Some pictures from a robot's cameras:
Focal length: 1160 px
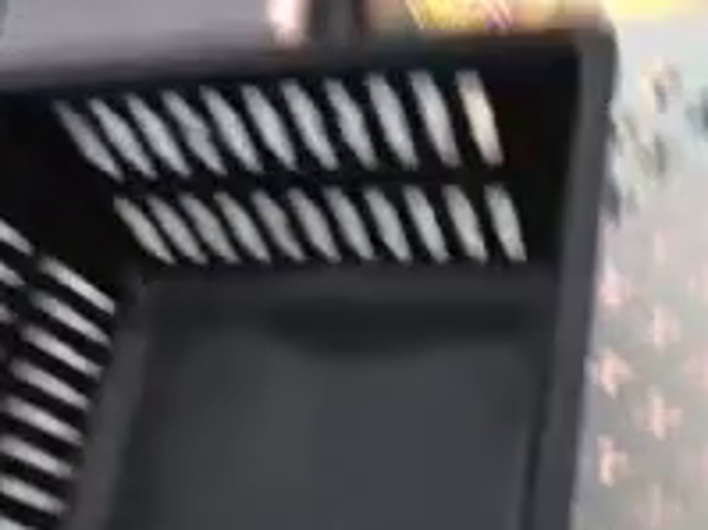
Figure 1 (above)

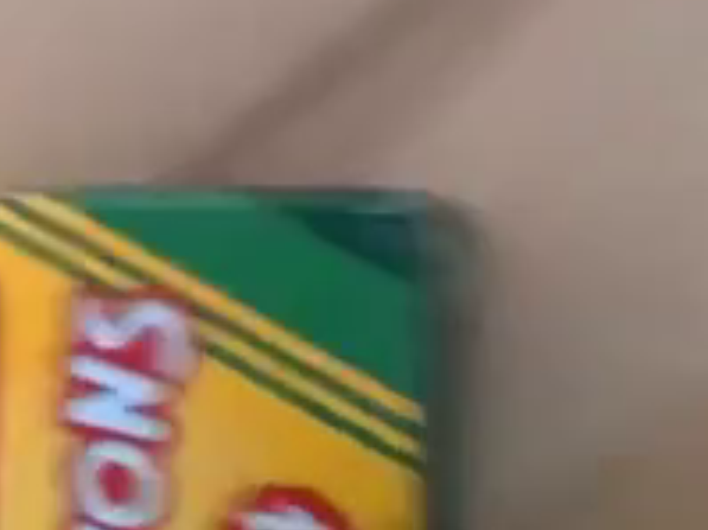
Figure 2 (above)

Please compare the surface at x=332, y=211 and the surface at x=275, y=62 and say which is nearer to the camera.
the surface at x=332, y=211
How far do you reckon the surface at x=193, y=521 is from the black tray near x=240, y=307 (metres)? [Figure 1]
around 0.043 meters
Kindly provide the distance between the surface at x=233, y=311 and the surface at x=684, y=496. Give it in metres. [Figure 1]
around 0.092 meters
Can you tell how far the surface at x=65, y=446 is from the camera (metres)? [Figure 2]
around 0.126 meters
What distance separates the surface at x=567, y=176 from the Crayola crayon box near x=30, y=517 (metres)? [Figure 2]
around 0.072 meters
